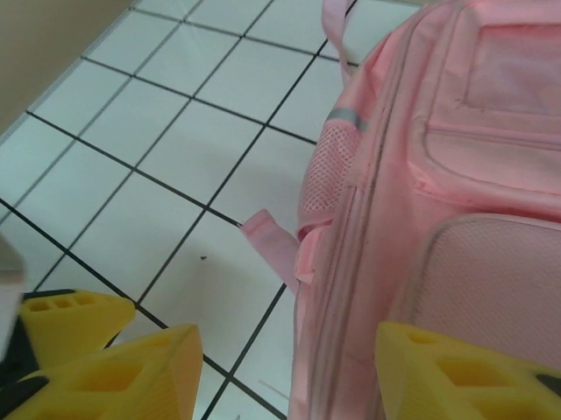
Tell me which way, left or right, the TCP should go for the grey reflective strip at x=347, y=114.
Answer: right
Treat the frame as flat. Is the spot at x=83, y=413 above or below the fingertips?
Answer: below
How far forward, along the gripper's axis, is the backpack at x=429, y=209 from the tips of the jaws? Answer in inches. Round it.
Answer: 4 in
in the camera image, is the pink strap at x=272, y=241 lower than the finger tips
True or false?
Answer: false
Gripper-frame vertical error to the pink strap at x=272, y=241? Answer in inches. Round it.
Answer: down by 3 in
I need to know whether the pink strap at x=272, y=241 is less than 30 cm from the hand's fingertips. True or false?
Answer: true
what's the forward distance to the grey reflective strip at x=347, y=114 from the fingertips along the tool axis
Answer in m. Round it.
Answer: 0.18 m
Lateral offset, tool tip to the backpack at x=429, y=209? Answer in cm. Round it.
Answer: right by 7 cm
